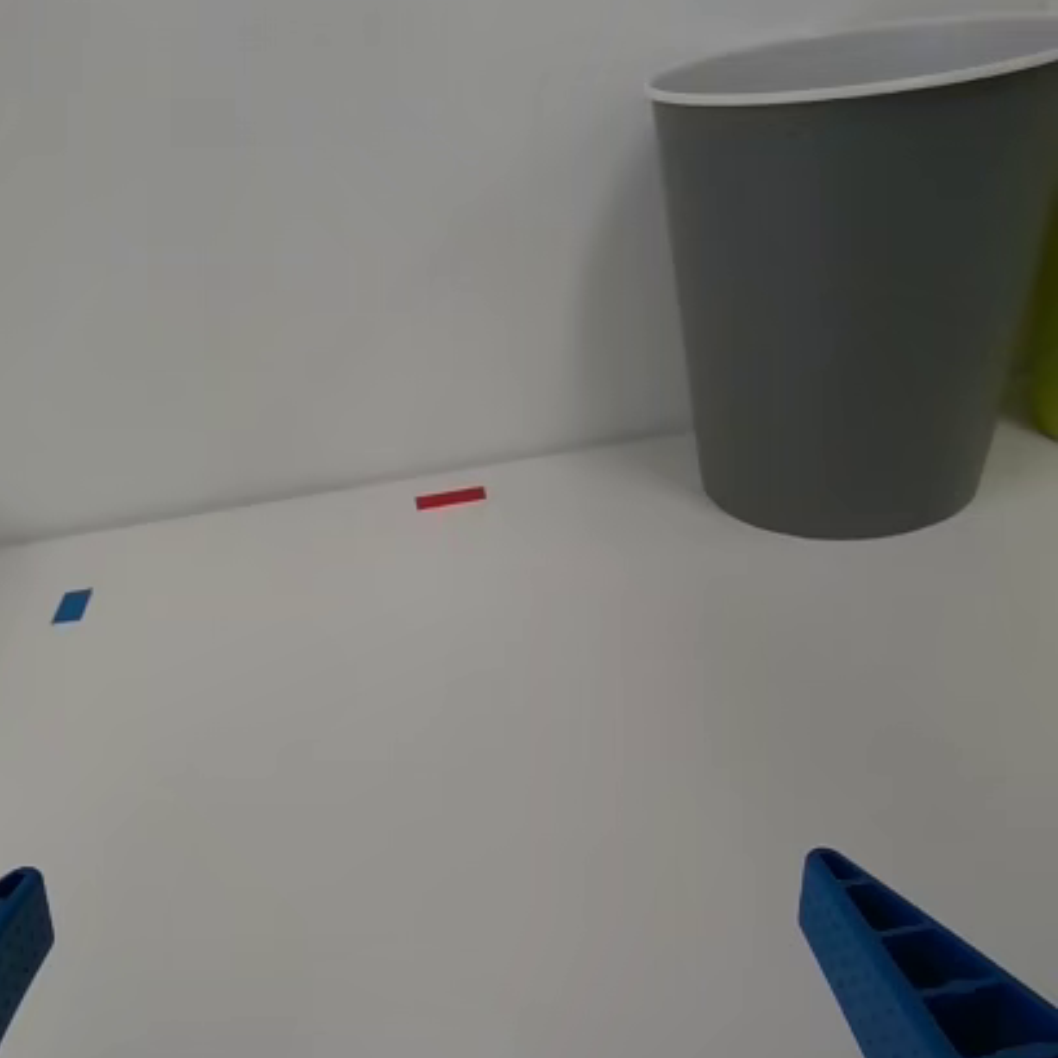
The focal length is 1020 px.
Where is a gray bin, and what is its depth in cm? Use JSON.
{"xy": [865, 285], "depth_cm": 45.3}
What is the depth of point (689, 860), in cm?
37.3
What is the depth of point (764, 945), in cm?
33.7
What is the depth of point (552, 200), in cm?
60.8
